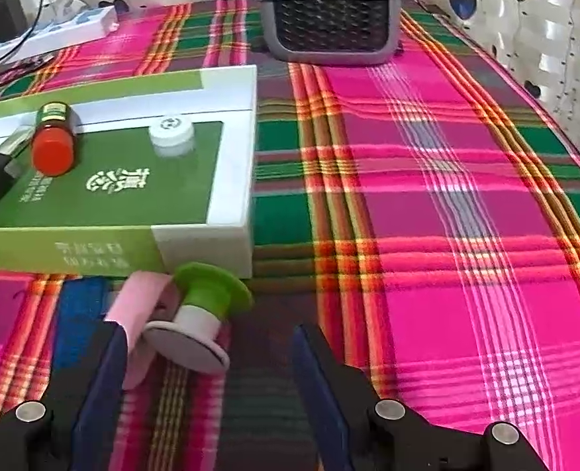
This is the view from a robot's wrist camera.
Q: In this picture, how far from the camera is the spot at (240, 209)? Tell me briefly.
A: Approximately 8.2 inches.
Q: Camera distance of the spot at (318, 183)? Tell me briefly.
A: That's 8.8 inches.
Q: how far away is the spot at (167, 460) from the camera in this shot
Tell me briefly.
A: I'd estimate 5.0 inches.
